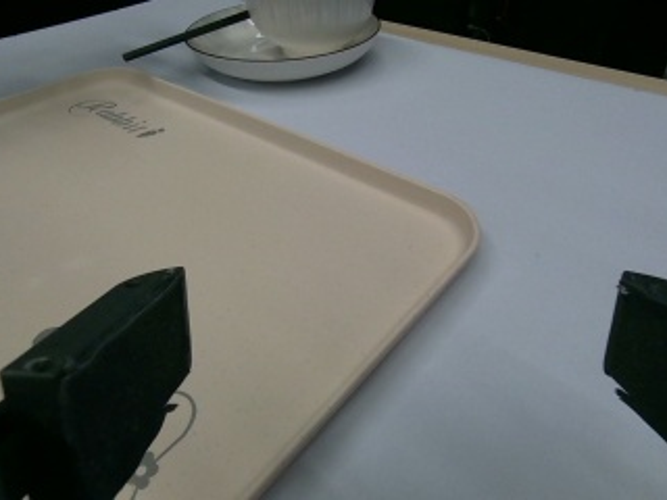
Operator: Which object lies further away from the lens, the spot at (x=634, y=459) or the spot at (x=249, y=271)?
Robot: The spot at (x=249, y=271).
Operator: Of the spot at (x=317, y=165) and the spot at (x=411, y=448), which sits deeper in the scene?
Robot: The spot at (x=317, y=165).
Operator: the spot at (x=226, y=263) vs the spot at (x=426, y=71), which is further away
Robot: The spot at (x=426, y=71).
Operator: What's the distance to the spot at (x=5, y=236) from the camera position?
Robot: 257 mm.
